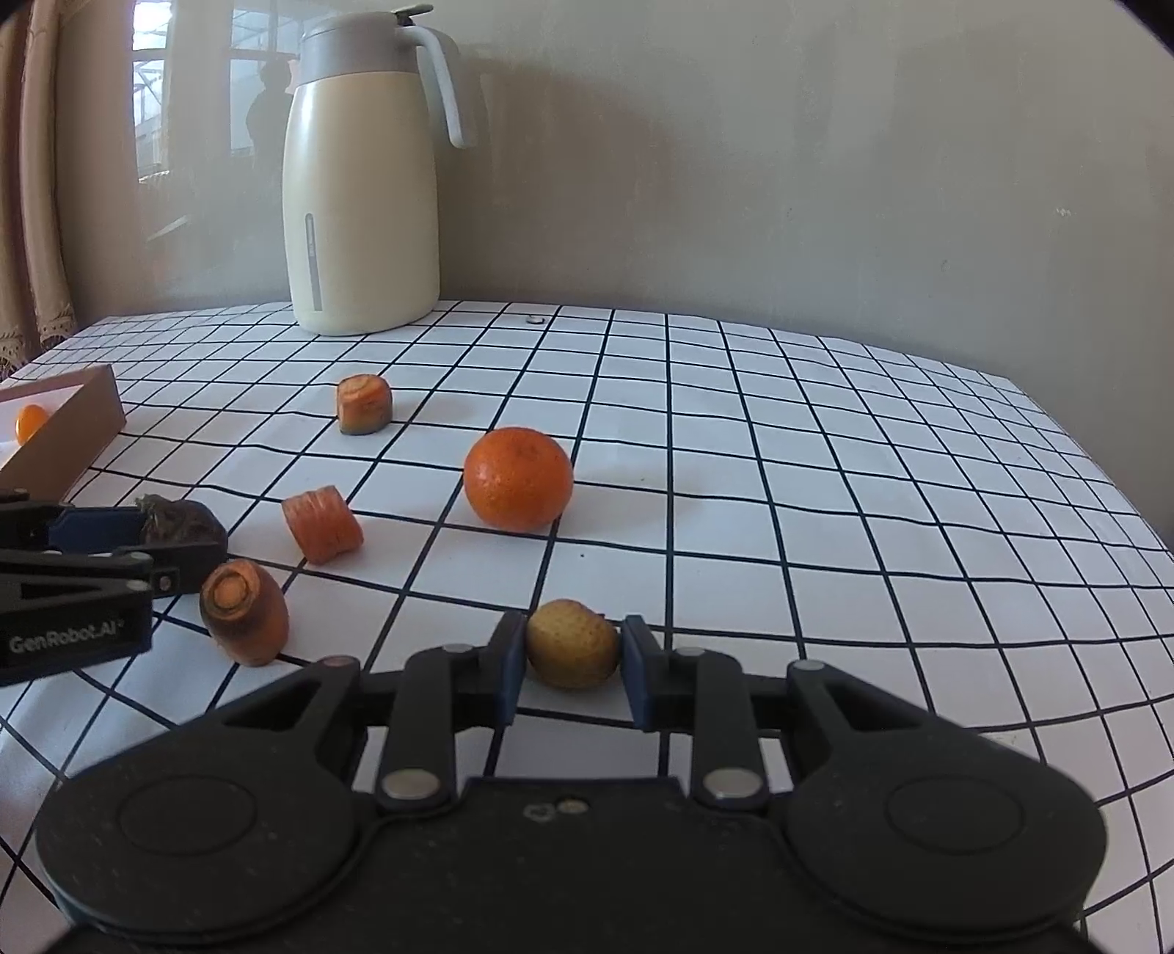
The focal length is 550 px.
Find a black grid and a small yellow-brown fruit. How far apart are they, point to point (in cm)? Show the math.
Black grid: at (780, 494), depth ≈ 25.1 cm
Small yellow-brown fruit: at (572, 647), depth ≈ 13.5 cm
Gap across the image ≈ 10.7 cm
Depth gap = 25.1 − 13.5 = 11.6 cm
Straight-line distance = √(gap across the image² + depth gap²) = √(10.7² + 11.6²) = 15.8 cm
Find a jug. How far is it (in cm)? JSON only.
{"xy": [360, 166], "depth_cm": 33.0}
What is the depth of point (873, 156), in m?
0.368
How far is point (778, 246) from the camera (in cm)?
43.7
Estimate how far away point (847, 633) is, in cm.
18.1
